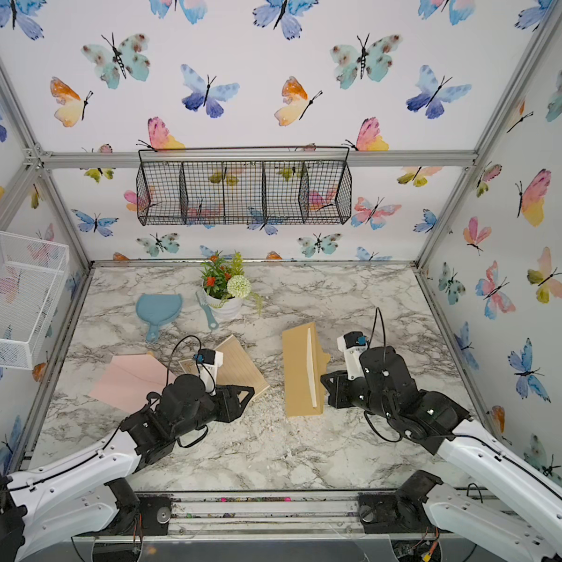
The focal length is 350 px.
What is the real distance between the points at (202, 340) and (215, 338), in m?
0.04
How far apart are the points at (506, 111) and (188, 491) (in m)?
1.16
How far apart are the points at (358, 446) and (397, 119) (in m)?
0.82
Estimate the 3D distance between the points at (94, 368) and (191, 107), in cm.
73.4
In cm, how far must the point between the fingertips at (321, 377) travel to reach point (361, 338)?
14.4
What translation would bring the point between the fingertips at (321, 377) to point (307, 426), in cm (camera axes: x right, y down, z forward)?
-1.2, 14.5, 9.7
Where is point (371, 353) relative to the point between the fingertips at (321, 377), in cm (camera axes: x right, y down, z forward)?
4.4, -7.9, -17.2
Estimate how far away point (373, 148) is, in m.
0.96
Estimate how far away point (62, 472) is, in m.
0.48
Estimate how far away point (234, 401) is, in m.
0.70
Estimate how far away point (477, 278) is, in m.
0.98
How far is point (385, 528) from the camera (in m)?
0.74
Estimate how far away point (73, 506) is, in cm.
56.6
